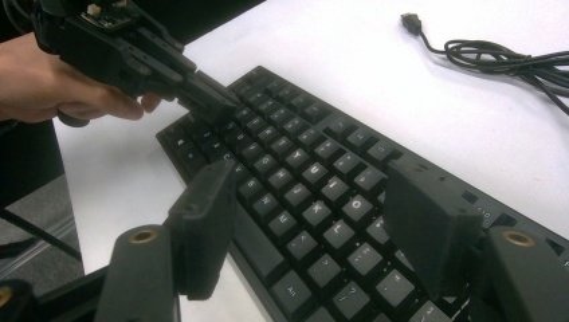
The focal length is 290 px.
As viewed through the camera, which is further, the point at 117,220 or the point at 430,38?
the point at 430,38

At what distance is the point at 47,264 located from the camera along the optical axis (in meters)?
1.05

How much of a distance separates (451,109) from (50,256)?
4.457 ft

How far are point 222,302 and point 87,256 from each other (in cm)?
12.3

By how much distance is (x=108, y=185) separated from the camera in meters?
0.27

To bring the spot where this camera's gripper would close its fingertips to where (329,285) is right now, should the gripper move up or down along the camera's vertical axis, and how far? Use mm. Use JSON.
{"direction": "down", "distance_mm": 56}

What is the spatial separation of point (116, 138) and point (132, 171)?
0.215 feet

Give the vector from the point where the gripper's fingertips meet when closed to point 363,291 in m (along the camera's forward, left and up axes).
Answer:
(0.027, -0.029, -0.056)

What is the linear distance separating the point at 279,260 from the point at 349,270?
0.124 ft

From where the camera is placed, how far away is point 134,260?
0.196ft

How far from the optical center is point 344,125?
0.21m

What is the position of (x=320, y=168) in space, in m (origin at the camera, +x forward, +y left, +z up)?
(0.193, -0.024, -0.005)

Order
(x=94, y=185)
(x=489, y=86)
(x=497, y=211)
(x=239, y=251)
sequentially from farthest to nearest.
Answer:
1. (x=94, y=185)
2. (x=489, y=86)
3. (x=239, y=251)
4. (x=497, y=211)

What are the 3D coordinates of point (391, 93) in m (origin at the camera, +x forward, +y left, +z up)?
(0.258, -0.095, 0.060)

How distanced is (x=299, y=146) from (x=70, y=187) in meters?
0.23

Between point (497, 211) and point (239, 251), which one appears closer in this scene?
point (497, 211)

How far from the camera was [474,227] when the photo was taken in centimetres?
6.6

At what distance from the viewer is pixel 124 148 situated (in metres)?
0.30

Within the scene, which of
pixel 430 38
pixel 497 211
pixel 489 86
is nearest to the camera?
pixel 497 211

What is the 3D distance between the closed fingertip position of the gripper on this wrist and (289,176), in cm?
8.4

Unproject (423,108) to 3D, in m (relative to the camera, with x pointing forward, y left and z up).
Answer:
(0.237, -0.114, 0.043)

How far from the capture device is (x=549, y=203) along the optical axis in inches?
6.47

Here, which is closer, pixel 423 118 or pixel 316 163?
pixel 316 163

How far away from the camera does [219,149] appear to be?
23.4cm

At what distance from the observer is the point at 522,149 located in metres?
0.19

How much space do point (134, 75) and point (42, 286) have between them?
47.14 inches

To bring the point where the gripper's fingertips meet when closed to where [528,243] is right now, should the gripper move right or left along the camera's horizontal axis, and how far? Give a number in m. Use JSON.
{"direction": "right", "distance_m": 0.042}
